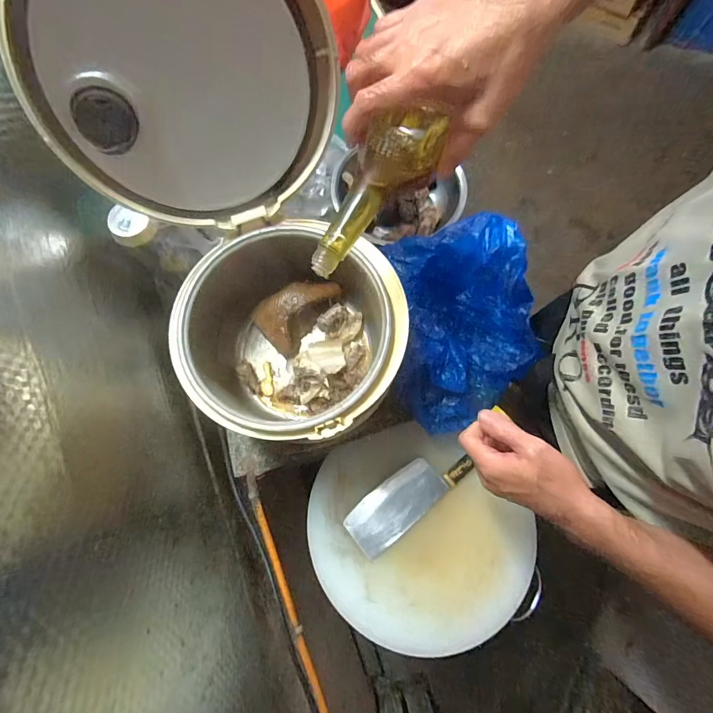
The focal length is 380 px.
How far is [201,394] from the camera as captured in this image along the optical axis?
15.74 inches

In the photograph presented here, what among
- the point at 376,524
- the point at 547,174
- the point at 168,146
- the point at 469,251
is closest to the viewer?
the point at 168,146

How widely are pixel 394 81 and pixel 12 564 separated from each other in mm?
634

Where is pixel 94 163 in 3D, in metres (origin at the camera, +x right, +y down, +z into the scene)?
(-0.247, -0.182, 0.357)

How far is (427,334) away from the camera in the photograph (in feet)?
1.776

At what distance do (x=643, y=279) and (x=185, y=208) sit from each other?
1.467 feet

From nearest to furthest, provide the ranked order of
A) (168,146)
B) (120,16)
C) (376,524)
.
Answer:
(120,16) < (168,146) < (376,524)

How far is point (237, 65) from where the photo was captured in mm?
351

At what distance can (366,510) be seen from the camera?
64.2 centimetres

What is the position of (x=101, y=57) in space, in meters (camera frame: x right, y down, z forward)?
(-0.210, -0.246, 0.312)

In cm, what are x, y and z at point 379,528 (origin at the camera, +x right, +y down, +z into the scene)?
(3.9, 28.8, 63.4)

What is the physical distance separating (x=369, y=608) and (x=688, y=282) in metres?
0.578

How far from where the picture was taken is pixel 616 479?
1.286 ft

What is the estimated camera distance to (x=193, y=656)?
15.40 inches

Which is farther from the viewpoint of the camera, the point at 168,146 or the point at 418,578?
the point at 418,578

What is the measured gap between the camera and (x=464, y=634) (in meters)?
0.571

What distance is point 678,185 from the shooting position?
1760 mm

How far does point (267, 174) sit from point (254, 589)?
1.936 feet

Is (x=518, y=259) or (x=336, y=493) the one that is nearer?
(x=518, y=259)

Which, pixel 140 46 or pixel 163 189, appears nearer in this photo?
pixel 140 46

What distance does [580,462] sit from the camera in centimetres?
48.5

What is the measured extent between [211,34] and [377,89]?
0.175 meters

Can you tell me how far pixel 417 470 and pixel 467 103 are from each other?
0.538 meters
